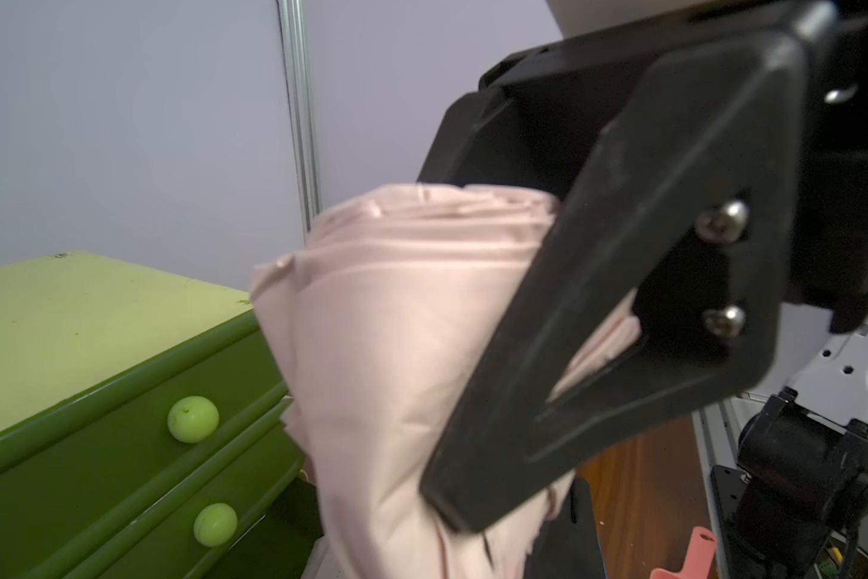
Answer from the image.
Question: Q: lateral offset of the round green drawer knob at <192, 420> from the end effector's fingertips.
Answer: Left by 13.8 cm

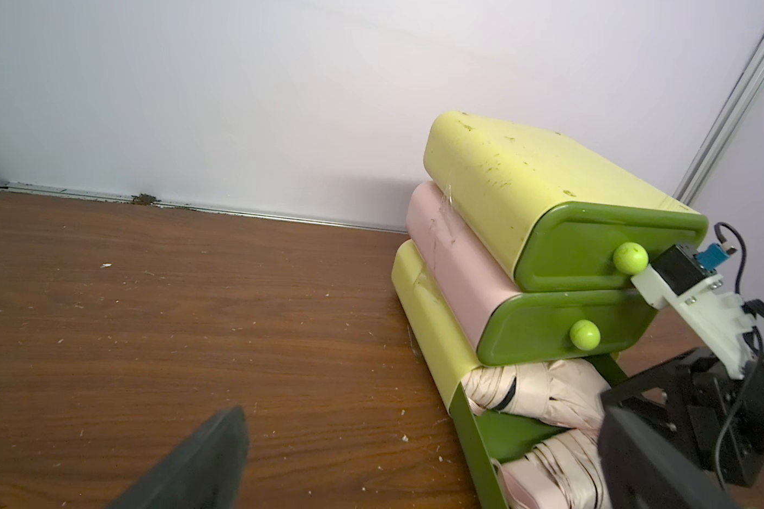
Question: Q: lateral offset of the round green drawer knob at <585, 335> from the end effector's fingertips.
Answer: Right by 14.2 cm

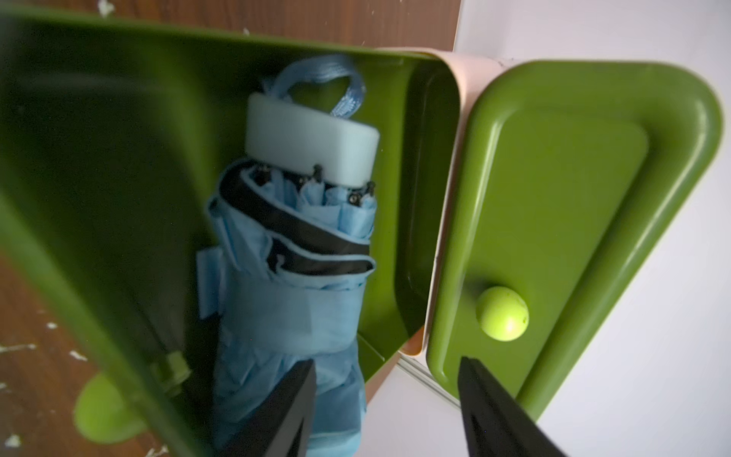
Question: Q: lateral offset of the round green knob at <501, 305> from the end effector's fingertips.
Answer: Right by 5.9 cm

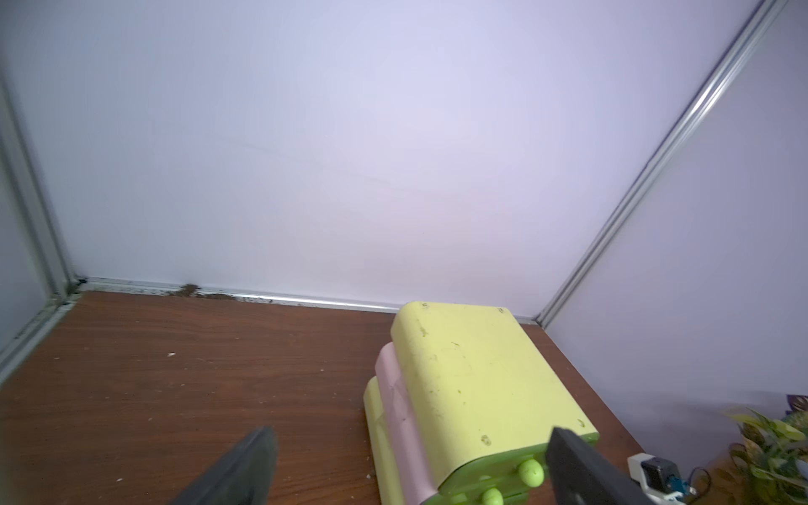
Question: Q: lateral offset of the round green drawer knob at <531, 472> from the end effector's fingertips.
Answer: Right by 12.6 cm

